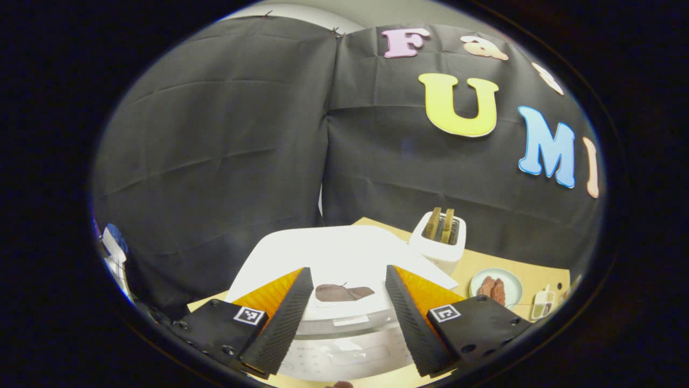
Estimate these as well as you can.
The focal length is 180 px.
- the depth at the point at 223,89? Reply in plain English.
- Close to 45.0 centimetres.
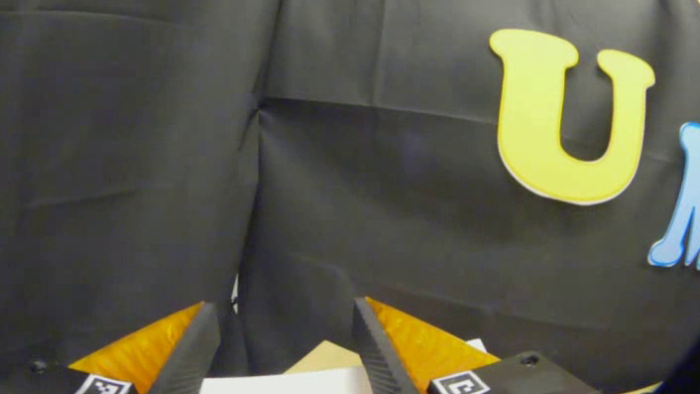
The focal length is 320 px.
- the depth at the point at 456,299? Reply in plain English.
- Close to 62.9 centimetres.
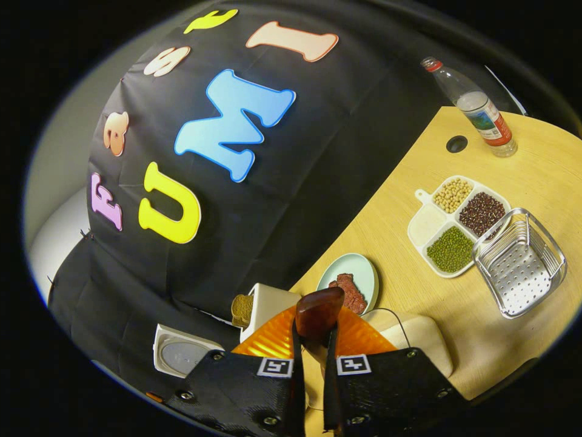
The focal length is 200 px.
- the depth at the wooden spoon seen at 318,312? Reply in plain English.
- Close to 8.8 centimetres.
